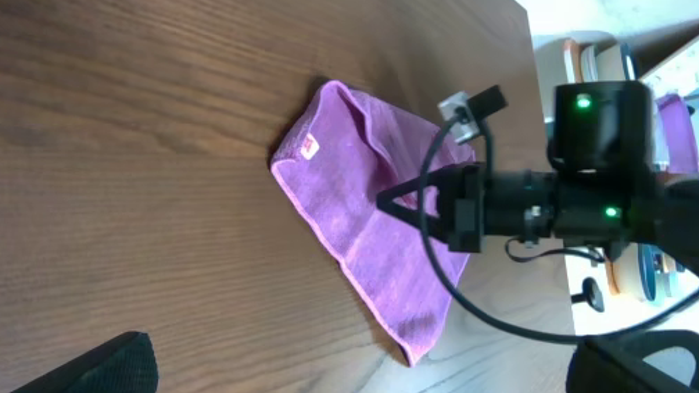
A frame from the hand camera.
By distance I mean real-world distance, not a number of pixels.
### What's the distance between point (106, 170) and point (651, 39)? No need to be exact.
Somewhere around 60 inches.

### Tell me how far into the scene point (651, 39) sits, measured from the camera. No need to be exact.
Close to 51 inches.

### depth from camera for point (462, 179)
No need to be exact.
Approximately 15 inches.

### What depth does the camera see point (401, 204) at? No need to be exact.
16 inches or so.

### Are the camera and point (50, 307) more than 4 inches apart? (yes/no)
yes

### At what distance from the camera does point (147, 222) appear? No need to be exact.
About 11 inches from the camera.

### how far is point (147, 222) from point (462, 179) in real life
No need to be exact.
Best guess: 9 inches.

